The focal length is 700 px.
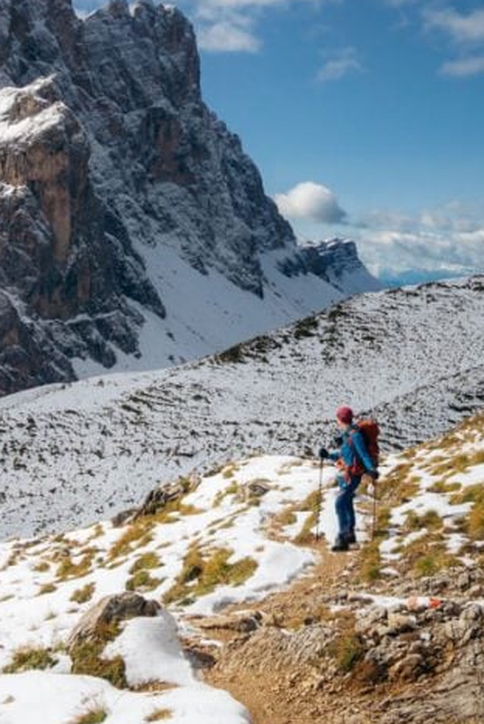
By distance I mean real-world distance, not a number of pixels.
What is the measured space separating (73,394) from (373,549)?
39826mm

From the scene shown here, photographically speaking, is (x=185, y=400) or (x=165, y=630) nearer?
(x=165, y=630)

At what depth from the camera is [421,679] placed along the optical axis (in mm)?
8810

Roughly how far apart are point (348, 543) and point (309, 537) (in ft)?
5.49

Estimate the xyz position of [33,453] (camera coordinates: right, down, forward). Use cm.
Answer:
(-1274, 546, 4285)

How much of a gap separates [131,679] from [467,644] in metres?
4.03

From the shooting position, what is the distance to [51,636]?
12486 mm

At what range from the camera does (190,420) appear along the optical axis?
1676 inches

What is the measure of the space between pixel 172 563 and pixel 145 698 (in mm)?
8474

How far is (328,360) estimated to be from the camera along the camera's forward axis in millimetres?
50197

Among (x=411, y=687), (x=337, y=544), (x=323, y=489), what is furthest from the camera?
(x=323, y=489)

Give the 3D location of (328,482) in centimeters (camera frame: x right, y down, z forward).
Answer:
(234, 329, 2055)

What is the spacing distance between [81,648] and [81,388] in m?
43.7

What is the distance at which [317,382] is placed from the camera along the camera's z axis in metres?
47.0

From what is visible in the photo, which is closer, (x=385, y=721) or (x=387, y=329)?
(x=385, y=721)

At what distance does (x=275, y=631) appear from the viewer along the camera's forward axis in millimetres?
11052

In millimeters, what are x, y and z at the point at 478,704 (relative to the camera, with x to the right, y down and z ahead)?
(2412, 3495, 8065)

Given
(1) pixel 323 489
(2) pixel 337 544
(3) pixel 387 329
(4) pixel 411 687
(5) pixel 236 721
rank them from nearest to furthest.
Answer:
(5) pixel 236 721 < (4) pixel 411 687 < (2) pixel 337 544 < (1) pixel 323 489 < (3) pixel 387 329

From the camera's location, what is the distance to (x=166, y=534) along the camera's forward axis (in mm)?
19301

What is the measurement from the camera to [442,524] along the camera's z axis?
48.6 ft

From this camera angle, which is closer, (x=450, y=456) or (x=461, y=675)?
(x=461, y=675)

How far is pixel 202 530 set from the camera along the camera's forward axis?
61.1 ft

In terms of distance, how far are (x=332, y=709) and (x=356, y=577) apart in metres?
4.52
